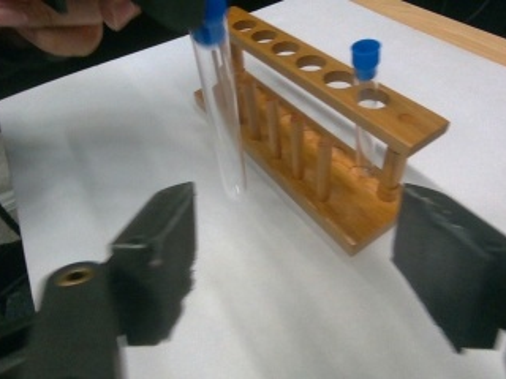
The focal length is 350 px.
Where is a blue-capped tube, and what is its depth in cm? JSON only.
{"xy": [209, 37], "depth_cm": 12.8}
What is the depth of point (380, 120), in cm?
20.6
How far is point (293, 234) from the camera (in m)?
0.26
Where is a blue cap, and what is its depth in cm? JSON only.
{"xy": [366, 48], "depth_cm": 19.2}
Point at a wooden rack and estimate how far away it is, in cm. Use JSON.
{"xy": [347, 198], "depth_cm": 25.9}
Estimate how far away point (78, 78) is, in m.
0.44
